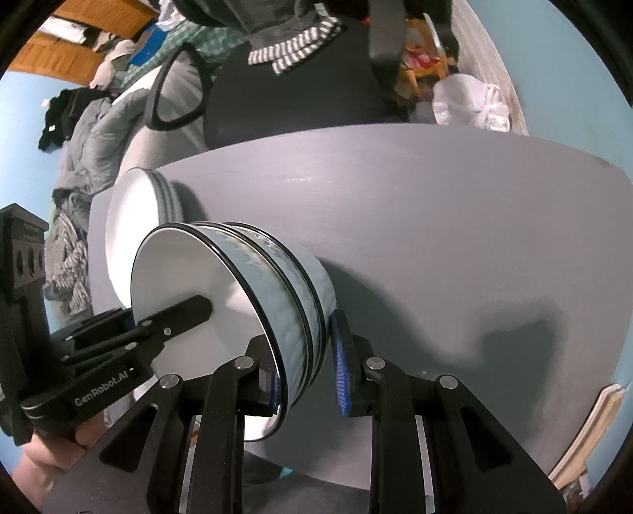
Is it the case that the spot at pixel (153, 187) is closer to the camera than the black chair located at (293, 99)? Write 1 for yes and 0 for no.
1
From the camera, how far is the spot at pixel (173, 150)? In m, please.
0.821
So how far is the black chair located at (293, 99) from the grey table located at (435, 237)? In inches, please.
17.1
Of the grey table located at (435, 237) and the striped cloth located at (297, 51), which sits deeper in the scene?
striped cloth
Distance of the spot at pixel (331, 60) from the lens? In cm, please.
39.2
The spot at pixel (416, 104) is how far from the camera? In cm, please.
50.6
